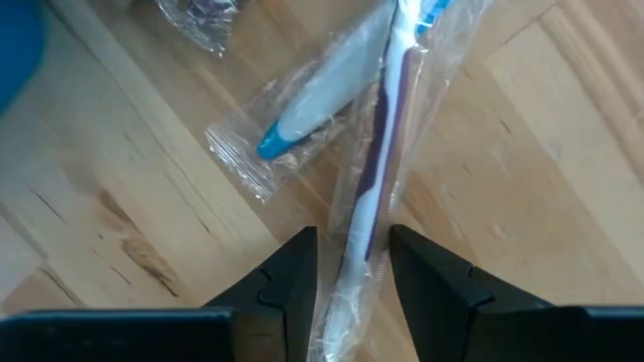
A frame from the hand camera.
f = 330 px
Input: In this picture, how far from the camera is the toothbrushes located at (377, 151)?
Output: Around 9.7 cm.
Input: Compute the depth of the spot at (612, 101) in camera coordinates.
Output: Around 8.8 cm.
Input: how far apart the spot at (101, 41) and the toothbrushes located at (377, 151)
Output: Around 10.2 cm.
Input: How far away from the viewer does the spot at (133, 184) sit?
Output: Around 12.1 cm.
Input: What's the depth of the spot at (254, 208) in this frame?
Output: Around 11.4 cm.
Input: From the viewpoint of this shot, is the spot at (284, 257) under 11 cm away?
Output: Yes.
